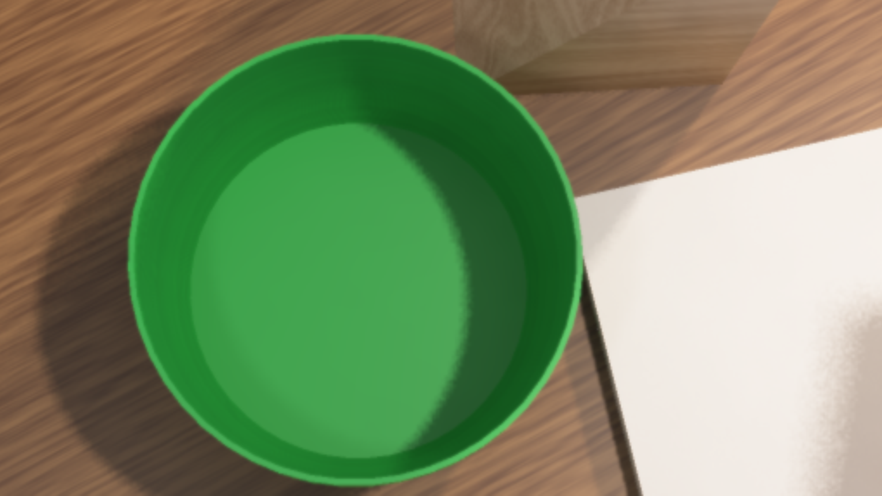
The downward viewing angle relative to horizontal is 82 degrees.
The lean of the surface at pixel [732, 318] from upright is 90 degrees.
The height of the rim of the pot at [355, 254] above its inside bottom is 2.5 inches.
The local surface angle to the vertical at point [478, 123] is 9 degrees.
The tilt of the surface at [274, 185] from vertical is 90 degrees.
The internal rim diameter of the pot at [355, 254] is 4.1 inches.
